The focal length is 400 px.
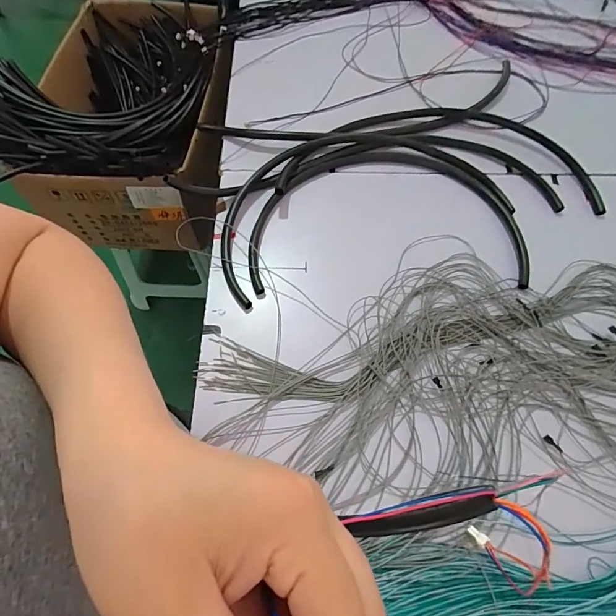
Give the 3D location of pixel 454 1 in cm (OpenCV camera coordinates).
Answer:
(29.6, -62.0, 81.4)

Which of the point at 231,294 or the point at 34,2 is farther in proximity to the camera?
the point at 34,2

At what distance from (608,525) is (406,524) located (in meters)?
0.320

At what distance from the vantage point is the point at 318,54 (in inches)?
29.71

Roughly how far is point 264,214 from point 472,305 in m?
0.332

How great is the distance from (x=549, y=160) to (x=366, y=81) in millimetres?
345

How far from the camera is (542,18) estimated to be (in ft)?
2.594

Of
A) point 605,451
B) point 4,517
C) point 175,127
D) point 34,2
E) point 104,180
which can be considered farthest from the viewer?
point 34,2

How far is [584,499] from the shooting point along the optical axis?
0.454 metres

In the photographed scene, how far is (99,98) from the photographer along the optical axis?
1.028 meters

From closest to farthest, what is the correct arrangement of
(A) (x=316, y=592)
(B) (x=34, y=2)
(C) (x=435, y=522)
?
(A) (x=316, y=592)
(C) (x=435, y=522)
(B) (x=34, y=2)

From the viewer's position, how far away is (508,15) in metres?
0.791

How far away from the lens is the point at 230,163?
0.662 metres

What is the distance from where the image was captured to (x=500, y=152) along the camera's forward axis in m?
0.662

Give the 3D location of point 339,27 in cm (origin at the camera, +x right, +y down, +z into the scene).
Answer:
(6.2, -55.7, 80.0)

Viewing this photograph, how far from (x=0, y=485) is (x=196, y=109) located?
0.859 m

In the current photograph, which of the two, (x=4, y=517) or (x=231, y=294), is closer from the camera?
(x=4, y=517)

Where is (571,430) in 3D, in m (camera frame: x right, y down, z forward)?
(0.316, 0.146, 0.482)

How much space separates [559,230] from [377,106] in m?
0.369

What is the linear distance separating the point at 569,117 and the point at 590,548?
2.127 ft

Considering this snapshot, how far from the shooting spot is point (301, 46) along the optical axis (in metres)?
0.768

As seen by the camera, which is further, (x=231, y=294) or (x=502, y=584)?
(x=231, y=294)

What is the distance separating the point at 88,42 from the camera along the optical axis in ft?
3.119
